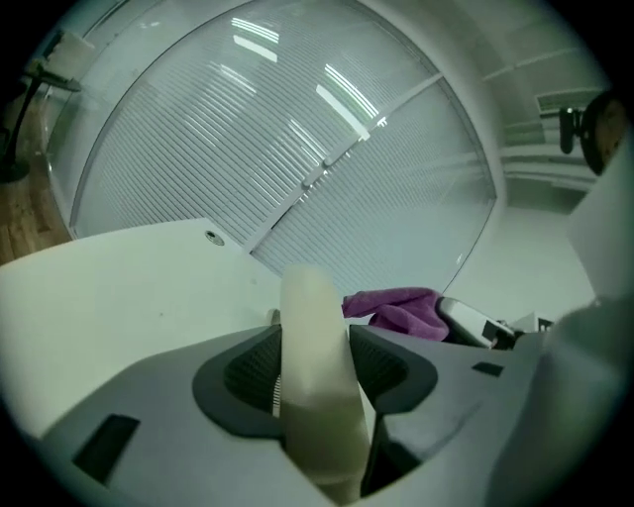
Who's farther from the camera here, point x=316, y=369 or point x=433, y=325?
Point x=433, y=325
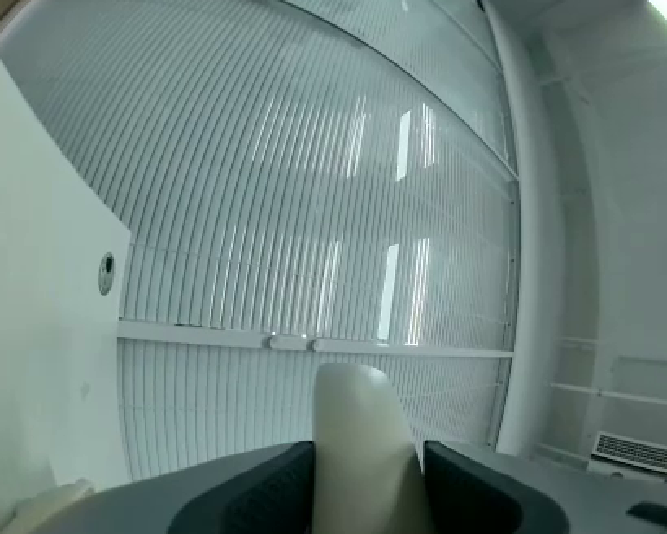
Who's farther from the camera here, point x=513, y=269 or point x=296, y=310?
Point x=513, y=269
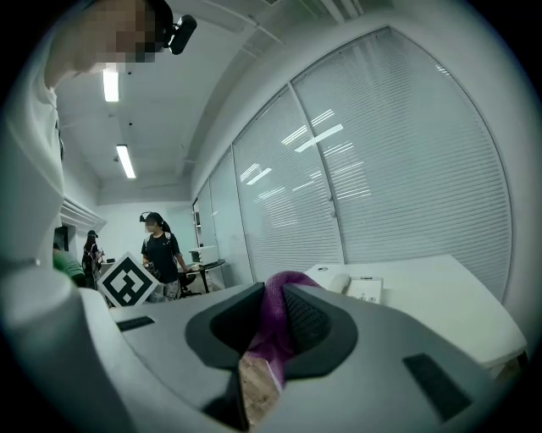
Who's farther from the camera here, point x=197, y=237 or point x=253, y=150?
Point x=197, y=237
